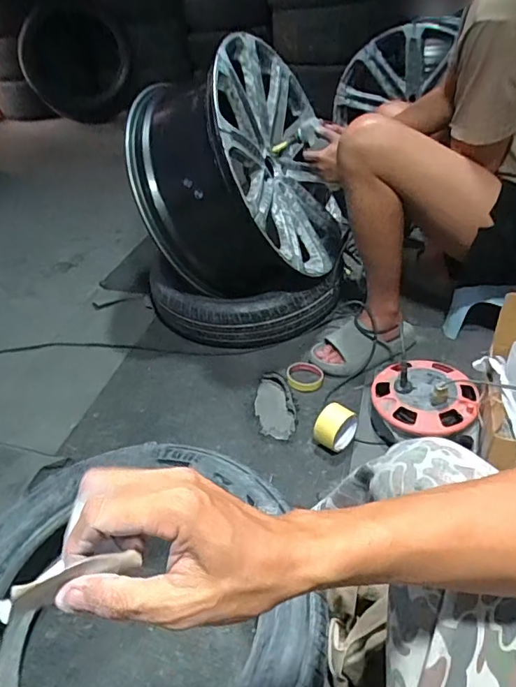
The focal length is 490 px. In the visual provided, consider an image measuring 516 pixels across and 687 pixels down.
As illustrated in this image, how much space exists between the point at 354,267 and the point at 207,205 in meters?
0.47

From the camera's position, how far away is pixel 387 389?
39.42 inches

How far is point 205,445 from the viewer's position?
1.04 metres

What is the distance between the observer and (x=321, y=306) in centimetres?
126.7

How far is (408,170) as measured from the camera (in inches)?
35.67

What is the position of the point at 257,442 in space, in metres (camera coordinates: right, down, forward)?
(-0.001, 0.207, 1.036)

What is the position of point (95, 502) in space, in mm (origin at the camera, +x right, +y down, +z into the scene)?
(-91, 89, 276)

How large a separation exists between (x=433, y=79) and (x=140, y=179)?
0.94m

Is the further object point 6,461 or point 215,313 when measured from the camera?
point 215,313

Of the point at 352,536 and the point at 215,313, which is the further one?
the point at 215,313

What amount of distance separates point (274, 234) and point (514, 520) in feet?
2.79

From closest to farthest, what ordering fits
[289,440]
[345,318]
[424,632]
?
1. [424,632]
2. [289,440]
3. [345,318]

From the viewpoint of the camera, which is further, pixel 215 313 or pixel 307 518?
pixel 215 313

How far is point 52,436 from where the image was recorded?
110.0 centimetres

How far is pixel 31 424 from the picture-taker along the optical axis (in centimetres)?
113.5

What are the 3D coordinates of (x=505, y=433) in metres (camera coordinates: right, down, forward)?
(0.415, 0.150, 0.828)

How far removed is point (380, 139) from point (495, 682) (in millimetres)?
806

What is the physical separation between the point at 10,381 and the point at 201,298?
538 millimetres

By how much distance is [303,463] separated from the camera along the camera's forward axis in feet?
3.22

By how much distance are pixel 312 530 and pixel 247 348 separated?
95.3 centimetres

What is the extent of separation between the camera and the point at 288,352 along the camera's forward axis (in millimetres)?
1253

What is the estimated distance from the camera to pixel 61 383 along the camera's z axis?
123.9 cm

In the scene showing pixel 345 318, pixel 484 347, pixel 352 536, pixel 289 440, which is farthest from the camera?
pixel 345 318
